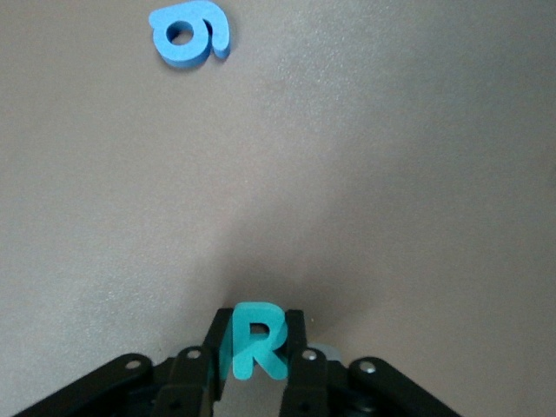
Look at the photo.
Checking the point at (182, 355) against the point at (510, 161), the one with less depth is the point at (182, 355).
From where the picture was taken, the point at (490, 254) is about 0.16 m away.
The point at (95, 375) and the point at (510, 161) sit about 0.19 m from each other.
Between the point at (95, 375) and the point at (24, 31), the object deeper in the scene is the point at (24, 31).
Judging by eye, the point at (119, 175) is 0.15 m from the camera.
A straight line from the point at (182, 355) to the point at (207, 196) would be 0.07 m long.
The point at (207, 196) sits 0.16 m from the camera.
The vector from the point at (24, 31) to the point at (490, 254) has a length of 0.24 m.
